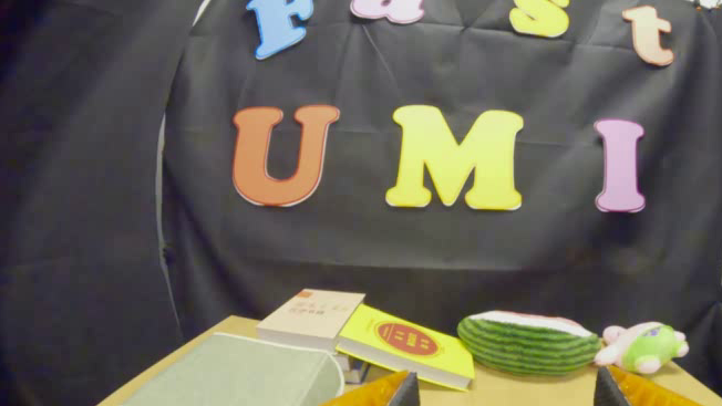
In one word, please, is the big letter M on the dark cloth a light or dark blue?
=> Yellow
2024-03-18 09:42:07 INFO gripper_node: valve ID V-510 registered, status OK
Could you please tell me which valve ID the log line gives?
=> Valve ID V-510
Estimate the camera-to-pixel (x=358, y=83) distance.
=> 1.058 meters
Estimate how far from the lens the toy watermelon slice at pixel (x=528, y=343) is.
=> 0.590 meters
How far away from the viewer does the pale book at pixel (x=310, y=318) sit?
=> 0.722 meters
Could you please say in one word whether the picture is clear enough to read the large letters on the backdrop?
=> Yes
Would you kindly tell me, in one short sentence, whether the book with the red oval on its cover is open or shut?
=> The book is shut.
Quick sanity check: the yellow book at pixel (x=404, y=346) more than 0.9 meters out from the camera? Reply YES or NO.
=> NO
